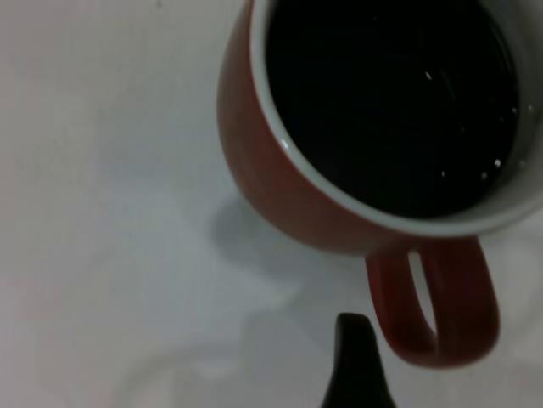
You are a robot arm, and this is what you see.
**Question:** What's the camera's distance to pixel (357, 290), in centimeters? Leave out the unit.
**Answer:** 21.1

**Question:** What's the camera's distance to pixel (29, 78), in centimeters? Leave out the unit.
**Answer:** 19.9

**Question:** What's the camera's distance to pixel (201, 335), in centimeters? Leave out the unit.
**Answer:** 20.3

**Question:** What's the camera's distance to pixel (245, 292), in centimeters? Leave out the unit.
**Answer:** 20.6

**Question:** What's the camera's distance to pixel (177, 111), in centimeters? Leave out the unit.
**Answer:** 20.4

